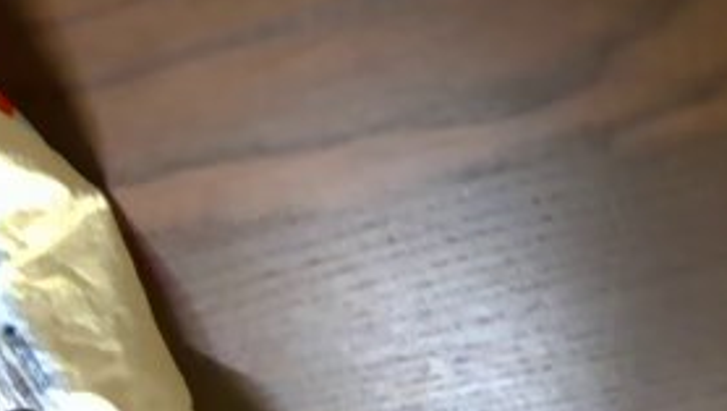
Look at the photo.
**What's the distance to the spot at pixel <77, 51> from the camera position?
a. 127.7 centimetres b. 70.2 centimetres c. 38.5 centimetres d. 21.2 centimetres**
d.

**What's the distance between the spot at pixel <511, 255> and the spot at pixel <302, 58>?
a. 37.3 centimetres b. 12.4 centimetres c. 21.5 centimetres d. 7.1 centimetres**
d.

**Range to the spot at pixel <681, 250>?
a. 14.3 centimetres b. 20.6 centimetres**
b.

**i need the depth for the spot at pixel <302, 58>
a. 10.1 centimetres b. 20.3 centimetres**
b.

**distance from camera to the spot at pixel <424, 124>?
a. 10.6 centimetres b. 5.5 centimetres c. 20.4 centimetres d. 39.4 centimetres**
c.

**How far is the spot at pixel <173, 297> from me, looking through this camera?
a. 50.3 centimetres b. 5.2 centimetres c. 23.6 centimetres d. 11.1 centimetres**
c.

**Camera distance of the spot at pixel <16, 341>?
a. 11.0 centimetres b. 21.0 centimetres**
b.

